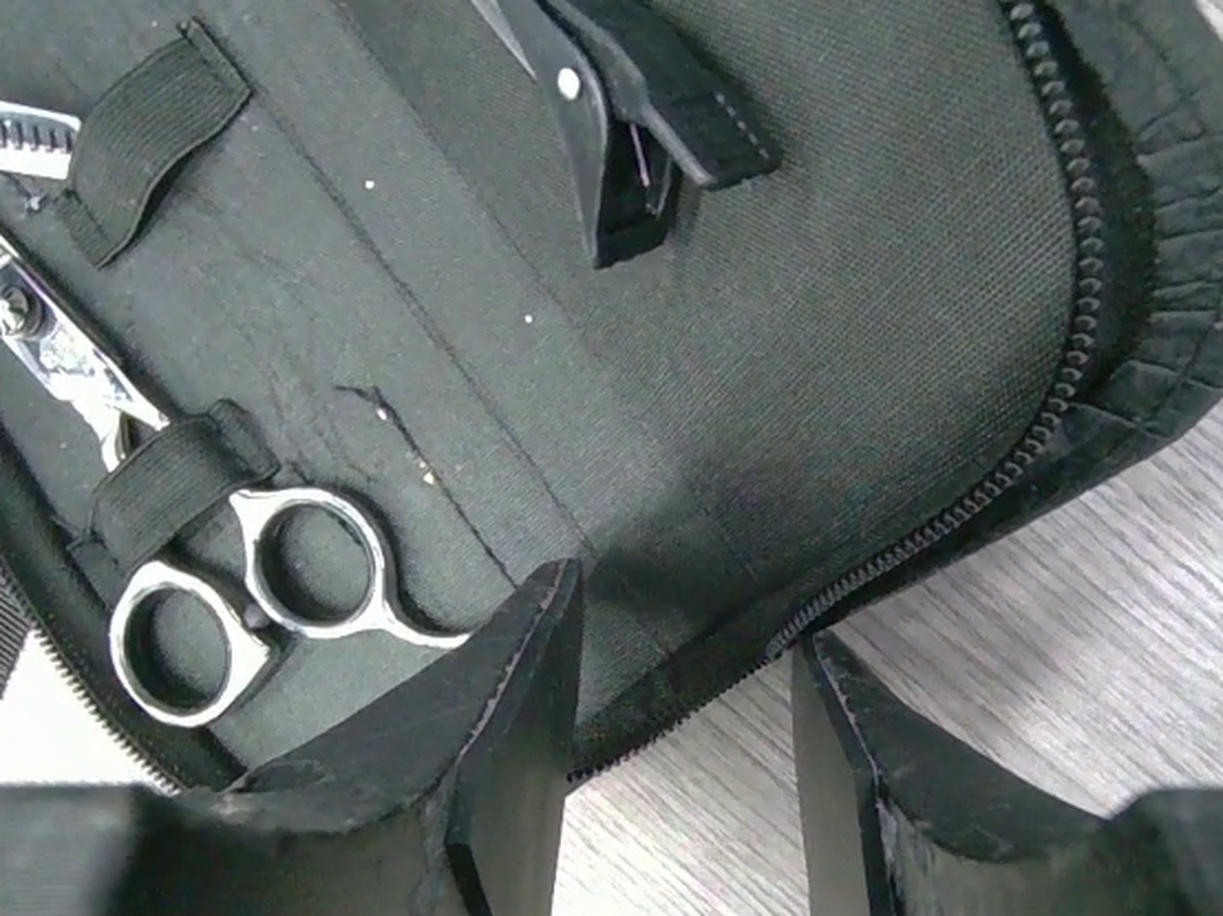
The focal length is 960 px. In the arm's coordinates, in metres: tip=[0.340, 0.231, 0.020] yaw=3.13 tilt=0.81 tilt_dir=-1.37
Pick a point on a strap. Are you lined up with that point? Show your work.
Strap: pixel (173, 100)
Spot straight below the gripper: (694, 640)
Offset right in the image ≈ -0.087 m
Offset up in the image ≈ 0.086 m
Image right, in the arm's axes = (cos(yaw), sin(yaw)) = (cos(3.13), sin(3.13)) = (-1.000, 0.012)
Image up, in the arm's axes = (-sin(yaw), cos(yaw)) = (-0.012, -1.000)
Move = offset right × image right + offset up × image up = -0.087 × (-1.000, 0.012) + 0.086 × (-0.012, -1.000) = (0.086, -0.087) m
New position = tip + move = (0.340, 0.231) + (0.086, -0.087) = (0.426, 0.144) m
Distance to move = √(0.086² + (-0.087)²) = 0.122 m
Lined up (within 0.02 m)? 0.122 ≥ 0.02, so no
